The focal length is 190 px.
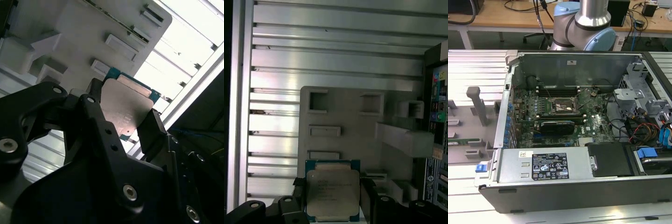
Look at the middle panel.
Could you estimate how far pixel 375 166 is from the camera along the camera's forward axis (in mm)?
350

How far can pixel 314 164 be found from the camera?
0.143m

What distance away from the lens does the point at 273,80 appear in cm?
33.0

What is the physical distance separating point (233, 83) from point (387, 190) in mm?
347

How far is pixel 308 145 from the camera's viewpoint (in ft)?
1.092

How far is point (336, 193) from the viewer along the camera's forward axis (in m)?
0.142

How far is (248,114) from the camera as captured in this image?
1.079 ft

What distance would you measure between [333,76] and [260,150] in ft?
0.632

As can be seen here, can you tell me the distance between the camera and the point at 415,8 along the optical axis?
1.152ft

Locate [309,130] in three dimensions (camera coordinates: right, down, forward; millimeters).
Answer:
(-47, 32, 322)

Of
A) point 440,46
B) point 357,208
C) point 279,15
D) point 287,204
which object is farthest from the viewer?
point 279,15

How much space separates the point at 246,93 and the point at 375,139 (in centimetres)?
25.2

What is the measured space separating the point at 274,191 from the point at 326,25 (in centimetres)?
32.3

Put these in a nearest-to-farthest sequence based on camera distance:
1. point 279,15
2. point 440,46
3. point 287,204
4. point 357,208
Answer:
1. point 287,204
2. point 357,208
3. point 440,46
4. point 279,15

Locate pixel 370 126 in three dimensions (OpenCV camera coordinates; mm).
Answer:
(63, 27, 346)

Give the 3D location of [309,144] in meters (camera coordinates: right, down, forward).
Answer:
(-0.048, 0.059, 0.333)

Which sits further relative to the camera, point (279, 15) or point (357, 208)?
point (279, 15)

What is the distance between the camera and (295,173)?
1.116 feet

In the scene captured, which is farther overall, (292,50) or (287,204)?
(292,50)

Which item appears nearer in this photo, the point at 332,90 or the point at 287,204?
the point at 287,204

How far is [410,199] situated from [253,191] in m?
0.286

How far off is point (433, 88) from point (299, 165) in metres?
0.276

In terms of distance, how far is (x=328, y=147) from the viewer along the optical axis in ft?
1.107
